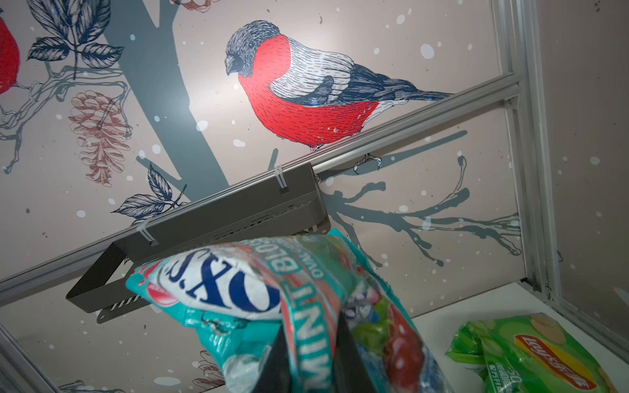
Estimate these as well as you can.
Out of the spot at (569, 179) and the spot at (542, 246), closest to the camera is the spot at (569, 179).
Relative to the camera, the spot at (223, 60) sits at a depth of 40.8 centimeters.
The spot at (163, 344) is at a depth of 54.3 centimeters.
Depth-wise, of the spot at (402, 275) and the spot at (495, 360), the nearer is the spot at (495, 360).
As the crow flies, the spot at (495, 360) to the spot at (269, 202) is 40.7 centimeters.
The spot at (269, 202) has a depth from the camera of 41.9 centimeters.
